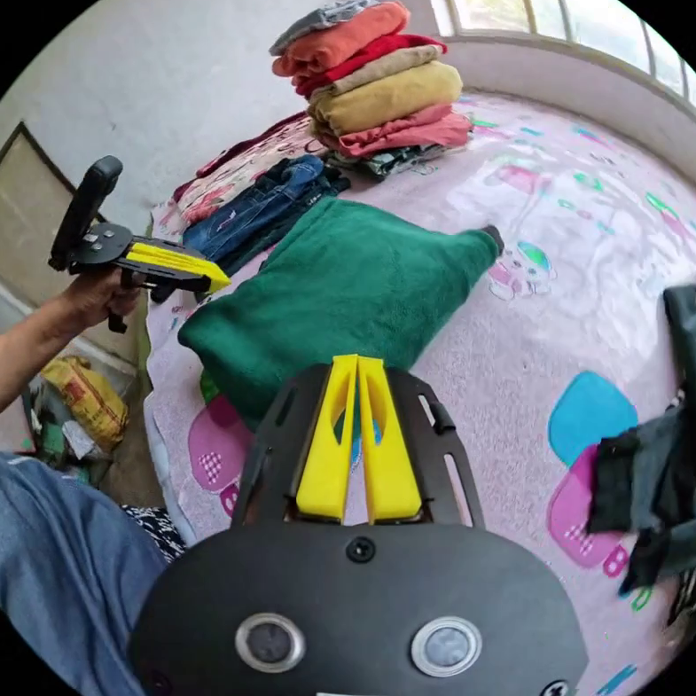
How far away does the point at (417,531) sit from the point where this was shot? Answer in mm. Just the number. 46
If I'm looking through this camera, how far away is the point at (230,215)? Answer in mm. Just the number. 659
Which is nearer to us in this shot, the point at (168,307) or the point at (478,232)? point at (478,232)
